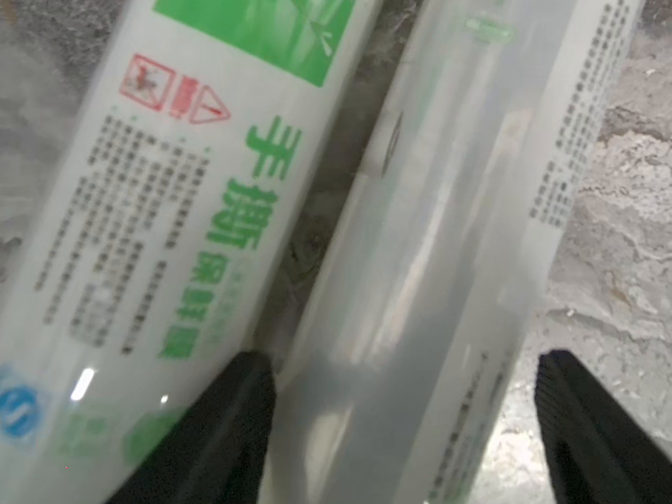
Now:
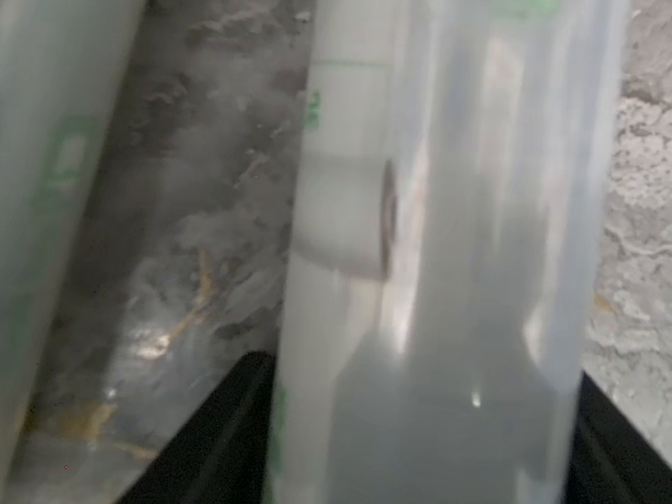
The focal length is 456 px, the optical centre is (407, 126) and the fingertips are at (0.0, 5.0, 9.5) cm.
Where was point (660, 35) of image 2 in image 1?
[669, 89]
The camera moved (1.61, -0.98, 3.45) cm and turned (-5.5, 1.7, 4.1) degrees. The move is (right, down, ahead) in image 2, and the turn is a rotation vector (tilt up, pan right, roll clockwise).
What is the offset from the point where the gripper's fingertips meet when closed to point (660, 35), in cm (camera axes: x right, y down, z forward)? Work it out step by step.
Same point in image 1: (669, 89)
Lens distortion: small
Corrected for the turn = (669, 89) rotated by (5.5, -1.7, -4.1) degrees = (650, 27)
Parallax in x = 650 − 660 = -10 px
Pixels from centre = 650 − 407 = 243 px
Depth = (focal length × move right − pixels from centre × move ahead) ÷ parallax = (456 × 1.61 − 243 × 3.45) ÷ (-10) = (734.16 − 838.35) ÷ (-10) = -104.19 ÷ (-10) = 10.4 cm
Right of the camera ≈ 5.8 cm
Down from the camera ≈ -1.9 cm
Offset = (right, down, depth) − fingertips = (5.8, -1.9, 10.4) − (0.0, 5.0, 9.5) = (5.8, -6.9, 0.9) cm
Between the fingers? no
